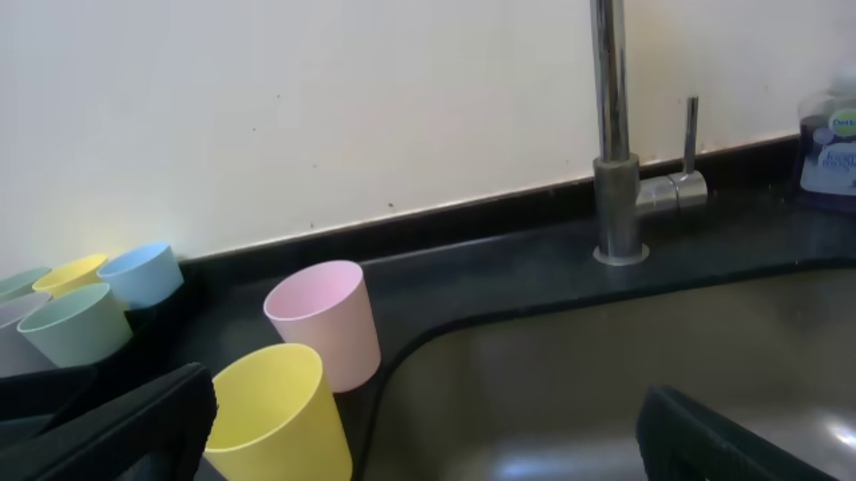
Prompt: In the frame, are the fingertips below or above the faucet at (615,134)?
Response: below

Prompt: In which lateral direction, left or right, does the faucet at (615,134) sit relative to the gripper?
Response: right

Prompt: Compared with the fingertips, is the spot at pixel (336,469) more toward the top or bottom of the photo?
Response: bottom

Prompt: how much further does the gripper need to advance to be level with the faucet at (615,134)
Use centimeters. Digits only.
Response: 28.4

